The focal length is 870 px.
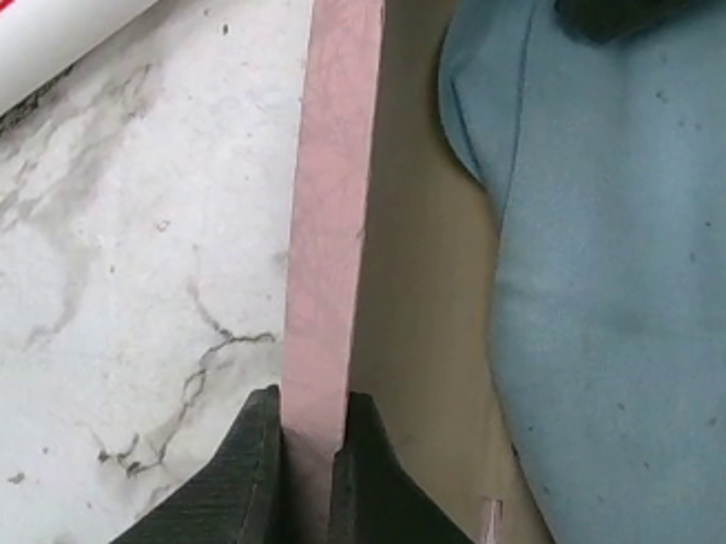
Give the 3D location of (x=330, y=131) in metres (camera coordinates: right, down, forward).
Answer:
(-0.004, -0.019, 0.116)

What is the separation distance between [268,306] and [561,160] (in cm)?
8.4

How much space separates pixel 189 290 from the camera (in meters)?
0.218

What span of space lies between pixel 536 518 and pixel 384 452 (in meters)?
0.068

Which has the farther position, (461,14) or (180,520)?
(461,14)

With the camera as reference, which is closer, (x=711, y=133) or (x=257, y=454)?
(x=257, y=454)

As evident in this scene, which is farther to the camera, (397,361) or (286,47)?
(286,47)

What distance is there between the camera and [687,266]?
6.09 inches

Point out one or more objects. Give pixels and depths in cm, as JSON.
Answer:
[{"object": "blue cloth", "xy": [640, 293], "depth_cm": 15.5}]

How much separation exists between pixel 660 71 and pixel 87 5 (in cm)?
12.4

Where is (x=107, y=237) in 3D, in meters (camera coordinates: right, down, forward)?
(-0.067, -0.009, 0.227)

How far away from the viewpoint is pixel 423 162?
0.472 ft

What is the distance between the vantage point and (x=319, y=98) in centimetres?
11.6

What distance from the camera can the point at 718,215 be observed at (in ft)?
0.505

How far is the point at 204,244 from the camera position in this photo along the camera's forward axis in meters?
0.215

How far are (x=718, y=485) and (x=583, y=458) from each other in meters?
0.024

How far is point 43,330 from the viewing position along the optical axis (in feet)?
0.780

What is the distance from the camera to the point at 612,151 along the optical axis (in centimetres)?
15.5
